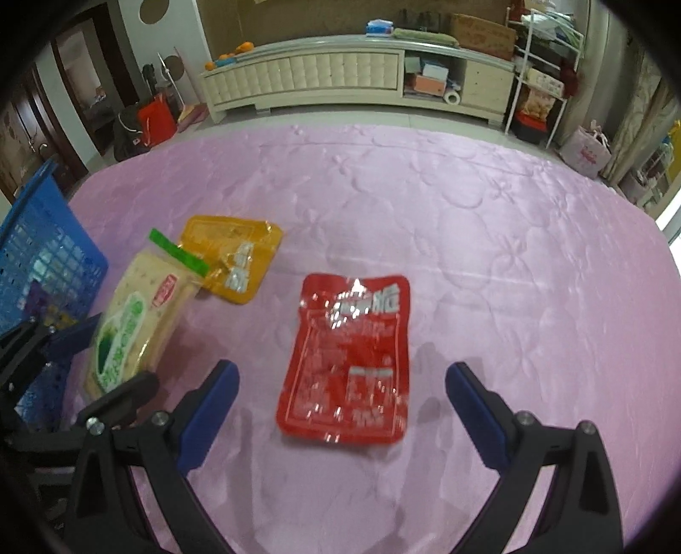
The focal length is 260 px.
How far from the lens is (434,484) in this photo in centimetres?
10.0

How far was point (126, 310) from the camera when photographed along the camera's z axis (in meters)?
0.113

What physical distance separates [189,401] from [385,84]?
4.671 feet

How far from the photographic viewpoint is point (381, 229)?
0.177 meters

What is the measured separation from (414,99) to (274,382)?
55.60 inches

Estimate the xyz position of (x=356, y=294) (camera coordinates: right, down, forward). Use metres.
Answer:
(0.008, 0.003, 0.149)

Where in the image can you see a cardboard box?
(481, 31)

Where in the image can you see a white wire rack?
[541, 76]

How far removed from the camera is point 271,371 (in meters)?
0.136

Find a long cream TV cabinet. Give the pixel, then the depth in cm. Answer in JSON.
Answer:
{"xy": [340, 81], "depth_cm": 99.8}

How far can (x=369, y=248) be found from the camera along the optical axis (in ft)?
0.559

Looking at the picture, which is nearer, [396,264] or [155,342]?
[155,342]

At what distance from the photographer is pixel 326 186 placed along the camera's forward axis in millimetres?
203

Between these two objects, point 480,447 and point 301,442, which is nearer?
point 480,447

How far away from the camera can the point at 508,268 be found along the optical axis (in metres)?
0.156

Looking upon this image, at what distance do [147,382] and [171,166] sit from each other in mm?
287

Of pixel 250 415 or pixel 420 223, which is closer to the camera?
pixel 250 415

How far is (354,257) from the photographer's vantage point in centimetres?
16.8

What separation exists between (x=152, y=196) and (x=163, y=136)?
1.714m

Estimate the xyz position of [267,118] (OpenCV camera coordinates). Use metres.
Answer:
(-0.405, -0.931, 1.155)

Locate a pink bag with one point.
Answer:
(585, 154)

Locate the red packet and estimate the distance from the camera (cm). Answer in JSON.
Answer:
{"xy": [349, 362], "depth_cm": 12.9}

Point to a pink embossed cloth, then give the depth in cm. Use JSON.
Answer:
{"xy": [425, 204], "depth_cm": 18.7}
